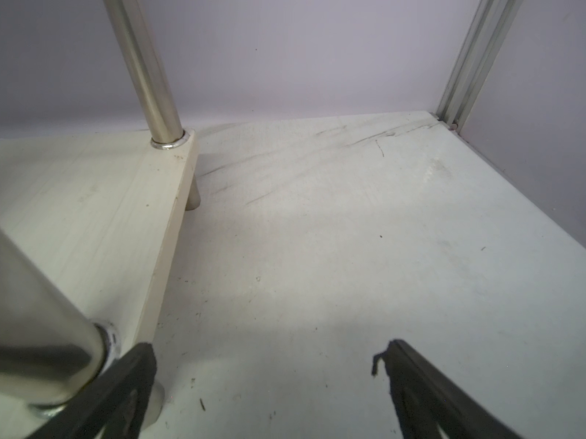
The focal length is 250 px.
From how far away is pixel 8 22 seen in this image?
0.27 meters

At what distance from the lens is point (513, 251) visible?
0.725 feet

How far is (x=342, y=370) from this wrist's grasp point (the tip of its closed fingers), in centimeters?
7.5

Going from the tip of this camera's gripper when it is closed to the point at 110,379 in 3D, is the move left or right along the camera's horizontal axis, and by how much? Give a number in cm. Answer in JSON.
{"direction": "left", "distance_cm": 4.5}

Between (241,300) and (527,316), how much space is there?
191 mm

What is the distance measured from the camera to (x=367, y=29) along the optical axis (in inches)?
13.30

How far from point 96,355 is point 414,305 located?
18.3 centimetres

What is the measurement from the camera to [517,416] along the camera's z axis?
144mm

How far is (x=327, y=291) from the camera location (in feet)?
0.61

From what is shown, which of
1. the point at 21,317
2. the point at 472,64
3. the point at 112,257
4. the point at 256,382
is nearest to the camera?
the point at 21,317

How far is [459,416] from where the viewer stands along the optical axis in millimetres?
66

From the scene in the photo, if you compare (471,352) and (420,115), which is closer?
(471,352)

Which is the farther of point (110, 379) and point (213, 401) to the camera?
point (213, 401)

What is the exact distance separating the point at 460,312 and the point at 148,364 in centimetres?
19.1

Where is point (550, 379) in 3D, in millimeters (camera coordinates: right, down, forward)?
(143, 84, 158)

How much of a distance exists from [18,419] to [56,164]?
16.3 cm

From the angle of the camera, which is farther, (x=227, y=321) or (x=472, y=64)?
(x=472, y=64)

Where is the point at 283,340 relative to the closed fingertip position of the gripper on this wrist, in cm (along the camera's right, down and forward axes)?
(0.3, 2.3, 6.4)

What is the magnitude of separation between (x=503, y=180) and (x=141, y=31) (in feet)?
1.16

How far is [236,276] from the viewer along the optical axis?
188 mm

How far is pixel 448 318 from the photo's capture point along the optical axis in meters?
0.18

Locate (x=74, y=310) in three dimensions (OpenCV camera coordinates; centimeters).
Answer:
(-7.1, 2.8, 7.3)

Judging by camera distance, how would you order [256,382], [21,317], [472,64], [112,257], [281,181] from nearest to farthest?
[21,317] → [112,257] → [256,382] → [281,181] → [472,64]

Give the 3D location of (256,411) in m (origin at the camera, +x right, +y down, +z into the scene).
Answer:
(-0.020, 0.097, 0.134)

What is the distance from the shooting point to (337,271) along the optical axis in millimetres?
198

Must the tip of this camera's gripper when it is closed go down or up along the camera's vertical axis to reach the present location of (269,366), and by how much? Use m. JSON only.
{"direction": "down", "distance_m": 0.033}

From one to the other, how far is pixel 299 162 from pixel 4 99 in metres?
0.45
